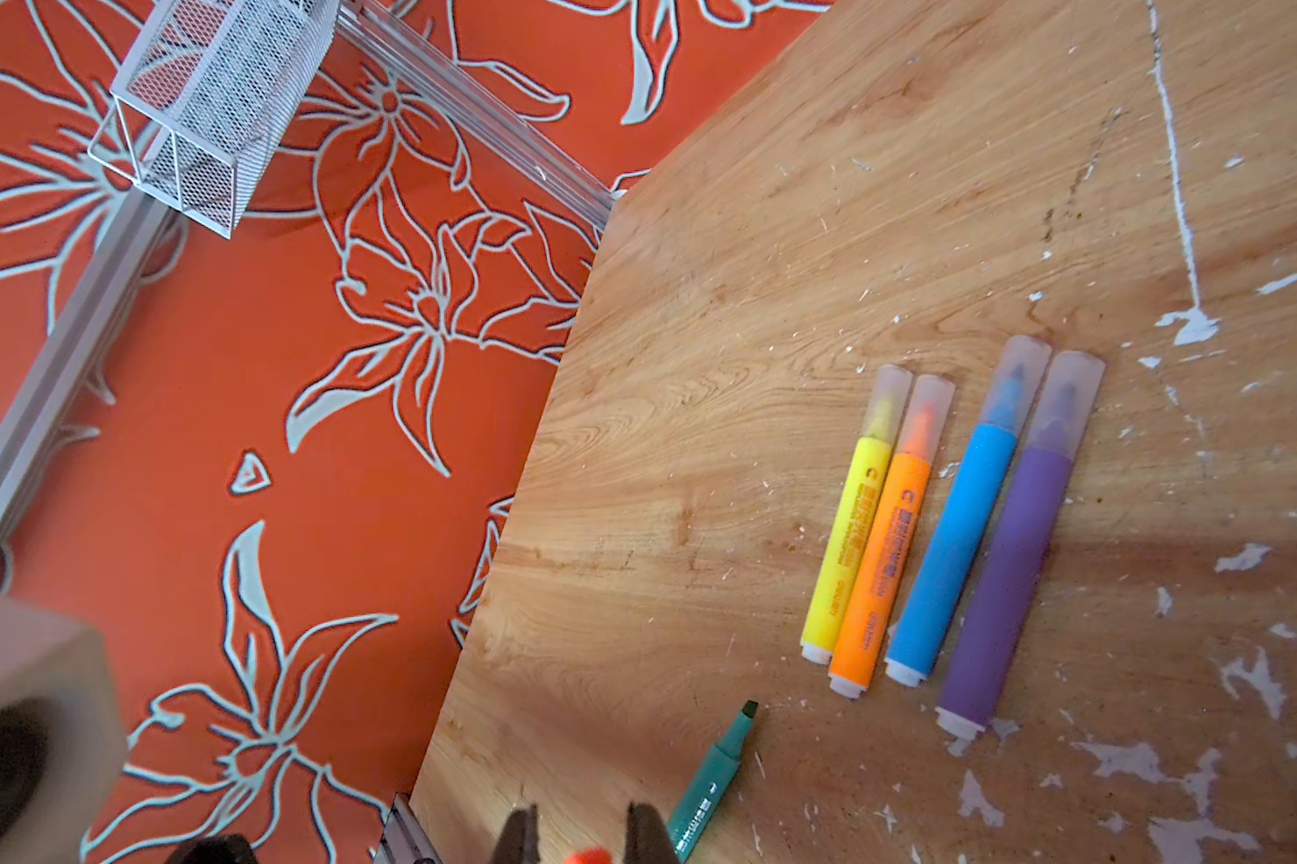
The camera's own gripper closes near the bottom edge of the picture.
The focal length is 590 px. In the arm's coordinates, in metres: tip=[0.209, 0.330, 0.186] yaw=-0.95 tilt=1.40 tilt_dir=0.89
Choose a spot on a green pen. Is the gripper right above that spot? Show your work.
Green pen: at (708, 782)
Going straight down, the gripper lands at: (576, 836)
Offset right in the image ≈ -0.119 m (measured parallel to the ground, though from here the point appears right of the landing spot)
Offset up in the image ≈ 0.078 m
Image right, in the arm's axes = (cos(yaw), sin(yaw)) = (cos(-0.95), sin(-0.95)) = (0.582, -0.813)
Image up, in the arm's axes = (-sin(yaw), cos(yaw)) = (0.813, 0.582)
Move = offset right · image right + offset up · image up = -0.119 · (0.582, -0.813) + 0.078 · (0.813, 0.582) = (-0.006, 0.142) m
Goal = tip + move = (0.209, 0.330) + (-0.006, 0.142) = (0.203, 0.472) m
Distance to move = √((-0.006)² + 0.142²) = 0.142 m
Lined up (within 0.02 m)? 0.142 ≥ 0.02, so no
